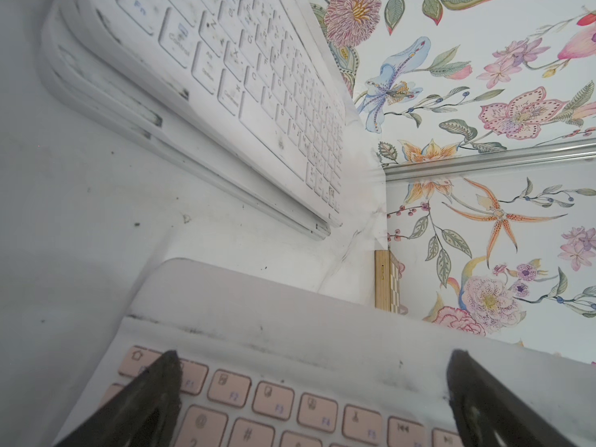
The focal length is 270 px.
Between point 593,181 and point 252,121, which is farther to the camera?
point 593,181

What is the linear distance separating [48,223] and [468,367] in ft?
0.467

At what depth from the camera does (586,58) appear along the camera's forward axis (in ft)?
1.311

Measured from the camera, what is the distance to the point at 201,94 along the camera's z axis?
0.127 meters

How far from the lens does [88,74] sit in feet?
0.316

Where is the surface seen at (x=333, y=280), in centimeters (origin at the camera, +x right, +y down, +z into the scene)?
(4.3, 6.3, 32.6)

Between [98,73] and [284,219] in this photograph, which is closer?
[98,73]

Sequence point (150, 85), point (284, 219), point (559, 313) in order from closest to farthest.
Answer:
1. point (150, 85)
2. point (284, 219)
3. point (559, 313)

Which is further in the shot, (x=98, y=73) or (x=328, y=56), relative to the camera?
(x=328, y=56)

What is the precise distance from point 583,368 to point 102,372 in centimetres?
18.7

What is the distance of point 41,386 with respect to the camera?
0.093 metres

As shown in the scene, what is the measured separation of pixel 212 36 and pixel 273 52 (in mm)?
63

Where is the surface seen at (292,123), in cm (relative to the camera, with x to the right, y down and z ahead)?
(-0.4, -7.1, 20.5)

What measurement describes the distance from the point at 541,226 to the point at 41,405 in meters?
0.832

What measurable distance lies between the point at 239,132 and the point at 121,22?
2.55 inches

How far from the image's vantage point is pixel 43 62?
0.092 m

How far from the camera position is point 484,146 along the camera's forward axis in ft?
2.109

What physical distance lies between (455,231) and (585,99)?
1.150 feet

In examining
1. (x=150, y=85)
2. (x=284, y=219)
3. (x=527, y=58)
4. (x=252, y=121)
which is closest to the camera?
(x=150, y=85)

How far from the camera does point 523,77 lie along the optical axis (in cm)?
45.0

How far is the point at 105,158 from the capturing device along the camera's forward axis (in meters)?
0.111

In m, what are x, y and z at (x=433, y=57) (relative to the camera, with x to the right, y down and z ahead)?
(0.231, -0.264, 0.438)

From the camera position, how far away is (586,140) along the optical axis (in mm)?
570
